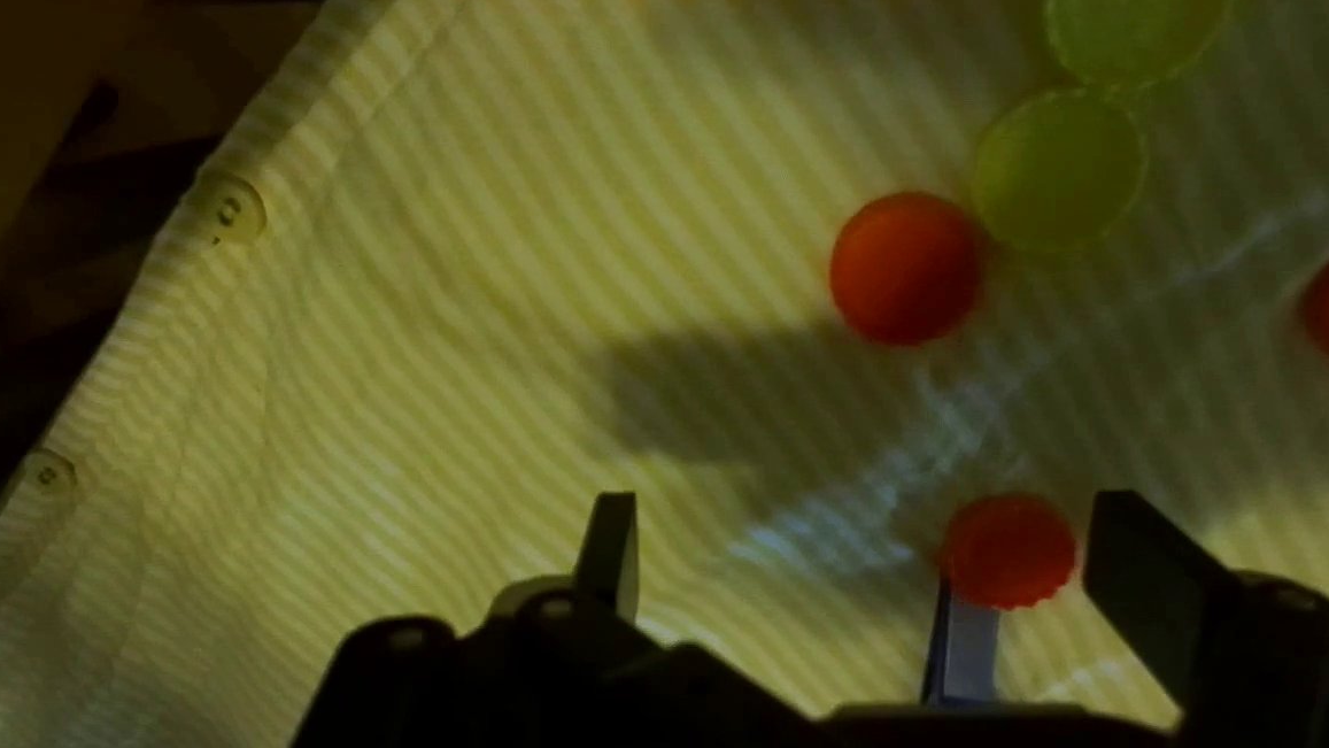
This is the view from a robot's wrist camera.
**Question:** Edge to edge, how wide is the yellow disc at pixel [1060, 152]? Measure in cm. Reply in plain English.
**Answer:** Around 3.1 cm, I'd say.

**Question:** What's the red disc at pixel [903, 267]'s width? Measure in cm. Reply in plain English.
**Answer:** Maybe 3.1 cm.

